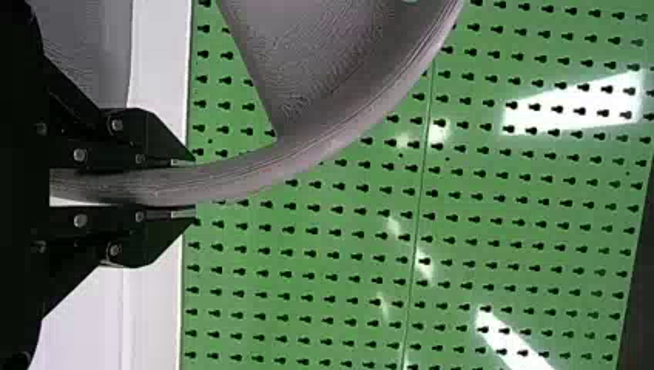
Query: Work out how far the spot at pixel (355, 173) is from the camera's viewpoint. (Unit: inches)
Result: 27.2
Query: Please compute the straight-line distance between the spot at pixel (150, 336) and the spot at pixel (480, 275). (Unit: inches)
Result: 27.0
Query: What distance separates the spot at pixel (222, 50) from the camera in inches?
Result: 26.2
Query: What's the distance to the spot at pixel (357, 299) from the camera position in inches?
Result: 28.0
Query: How far off is the spot at pixel (623, 156) from the spot at pixel (355, 173) in inches?
Result: 22.1
Query: How much distance separates the camera from the spot at pixel (150, 336) in inches?
Result: 25.8
Query: how far between the spot at pixel (357, 299) and the spot at pixel (222, 50)
(Unit: inches)
Result: 23.1
Query: Can you tell how far the spot at pixel (159, 315) is from the camera in inches?
Result: 26.1
